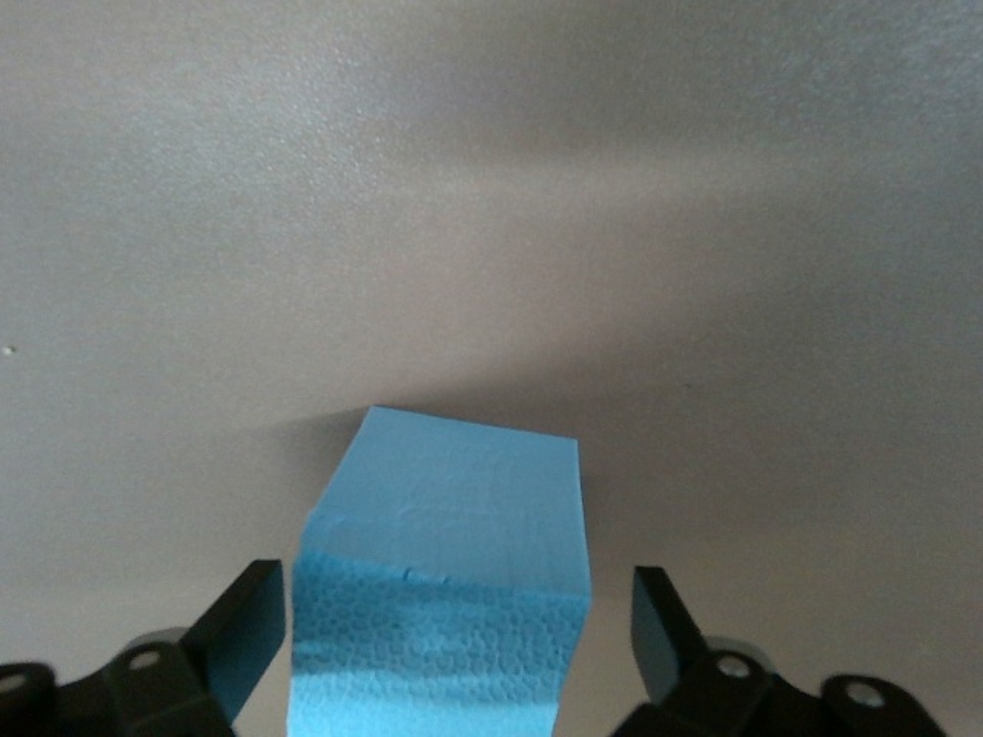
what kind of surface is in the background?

a plain, smooth greyish-beige surface

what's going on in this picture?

a blue foam-like block sits on a plain greyish surface between the two black fingers of a gripper.

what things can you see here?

a blue block and two black gripper fingers

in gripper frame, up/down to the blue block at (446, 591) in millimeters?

28 mm up

